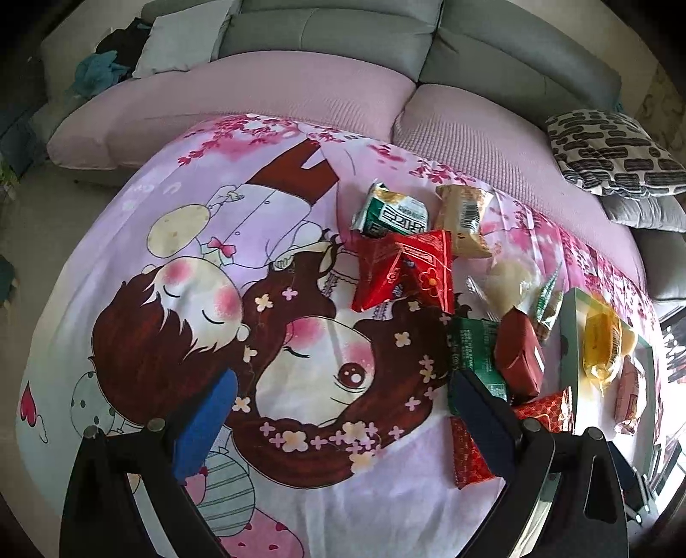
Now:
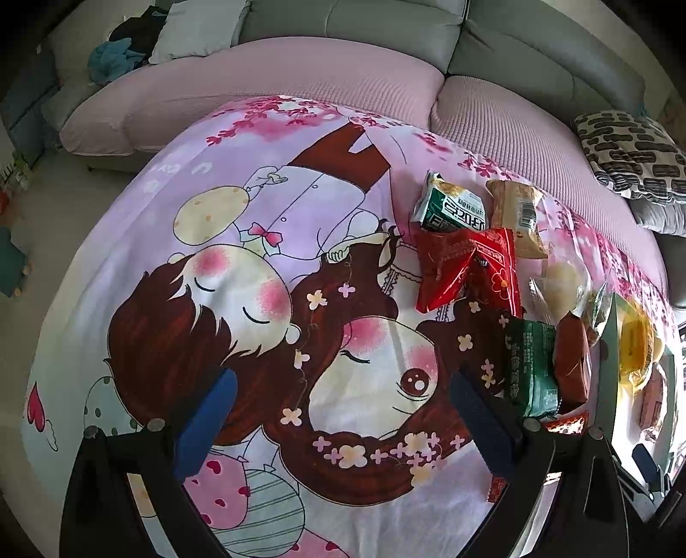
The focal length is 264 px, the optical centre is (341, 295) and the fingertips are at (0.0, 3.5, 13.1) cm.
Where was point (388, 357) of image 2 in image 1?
[326, 352]
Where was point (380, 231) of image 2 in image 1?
[322, 240]
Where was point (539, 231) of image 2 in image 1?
[488, 231]
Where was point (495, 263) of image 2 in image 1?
[423, 263]
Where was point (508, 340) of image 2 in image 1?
[449, 338]
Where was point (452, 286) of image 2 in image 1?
[383, 287]
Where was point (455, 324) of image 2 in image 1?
[393, 322]
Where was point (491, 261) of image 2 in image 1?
[418, 261]
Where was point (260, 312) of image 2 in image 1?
[216, 314]
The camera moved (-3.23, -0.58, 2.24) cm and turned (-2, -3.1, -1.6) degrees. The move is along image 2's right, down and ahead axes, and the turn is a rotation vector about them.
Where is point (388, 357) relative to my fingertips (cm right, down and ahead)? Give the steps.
Match in image 1: (326, 352)
Lens distortion: small
With the camera's turn undone = (326, 352) rotated by (2, 3.1, 1.6) degrees = (339, 342)
Parallax in x = 339 − 388 = -49 px
Pixels from centre = 339 − 341 = -2 px
Depth = (focal length × move right − pixels from centre × move ahead) ÷ parallax = (264 × (-3.23) − (-2) × 2.24) ÷ (-49) = (-852.72 − (-4.48)) ÷ (-49) = -848.24 ÷ (-49) = 17.3 cm
Right of the camera ≈ 3.2 cm
Down from the camera ≈ 4.2 cm
From the fingertips = (right, down, depth) − fingertips = (3.2, 4.2, 17.3) − (0.0, 3.5, 13.1) = (3.2, 0.7, 4.2) cm
Between the fingers? no
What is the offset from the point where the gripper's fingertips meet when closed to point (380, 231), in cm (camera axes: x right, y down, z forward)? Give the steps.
Match in image 1: (322, 240)
Lens distortion: small
With the camera's turn undone = (322, 240) rotated by (2, 3.1, 1.6) degrees = (338, 230)
Parallax in x = 338 − 380 = -42 px
Pixels from centre = 338 − 341 = -3 px
Depth = (focal length × move right − pixels from centre × move ahead) ÷ parallax = (264 × (-3.23) − (-3) × 2.24) ÷ (-42) = (-852.72 − (-6.72)) ÷ (-42) = -846 ÷ (-42) = 20.1 cm
Right of the camera = (x − centre x) × depth ÷ focal length = (380 − 341) × 20.1 ÷ 264 = 3.0 cm
Down from the camera = (y − centre y) × depth ÷ focal length = (231 − 295) × 20.1 ÷ 264 = -4.9 cm
From the fingertips = (right, down, depth) − fingertips = (3.0, -4.9, 20.1) − (0.0, 3.5, 13.1) = (3.0, -8.4, 7.0) cm
Between the fingers? no
